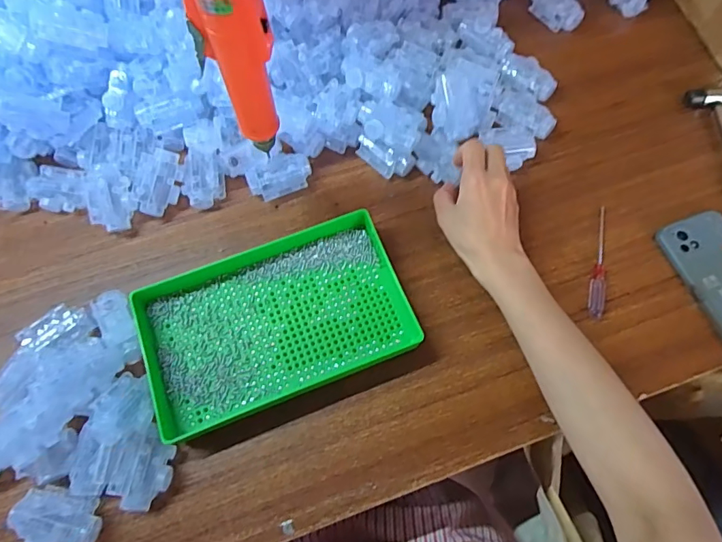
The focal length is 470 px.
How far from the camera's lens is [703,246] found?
48.7 cm

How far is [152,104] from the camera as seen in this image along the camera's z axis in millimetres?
513

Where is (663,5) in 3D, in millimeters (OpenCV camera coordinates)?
(399, -350, 620)

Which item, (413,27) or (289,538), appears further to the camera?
(413,27)

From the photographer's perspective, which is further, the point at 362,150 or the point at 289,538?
the point at 362,150

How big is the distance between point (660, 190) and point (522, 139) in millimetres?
164

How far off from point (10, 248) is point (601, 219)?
2.058 ft

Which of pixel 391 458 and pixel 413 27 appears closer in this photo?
pixel 391 458

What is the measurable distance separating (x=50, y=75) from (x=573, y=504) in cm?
73.2

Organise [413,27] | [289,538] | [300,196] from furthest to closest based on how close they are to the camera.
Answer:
[413,27]
[300,196]
[289,538]

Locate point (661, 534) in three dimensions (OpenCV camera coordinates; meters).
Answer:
(0.196, 0.172, 0.310)

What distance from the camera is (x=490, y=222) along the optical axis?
0.432 meters

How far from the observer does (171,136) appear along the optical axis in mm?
531

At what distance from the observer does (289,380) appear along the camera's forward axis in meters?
0.443

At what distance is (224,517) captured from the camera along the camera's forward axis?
410mm

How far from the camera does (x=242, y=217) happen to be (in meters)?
0.516

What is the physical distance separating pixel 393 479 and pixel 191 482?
17.8cm

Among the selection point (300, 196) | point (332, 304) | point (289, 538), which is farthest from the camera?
point (300, 196)

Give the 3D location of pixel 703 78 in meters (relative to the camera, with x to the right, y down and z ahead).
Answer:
(0.419, -0.235, 0.576)

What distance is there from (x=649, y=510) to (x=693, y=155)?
1.336 feet

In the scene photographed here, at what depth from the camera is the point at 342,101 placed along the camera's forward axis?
20.38 inches

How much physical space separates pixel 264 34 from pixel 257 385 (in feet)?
0.962

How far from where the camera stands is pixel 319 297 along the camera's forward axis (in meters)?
0.473
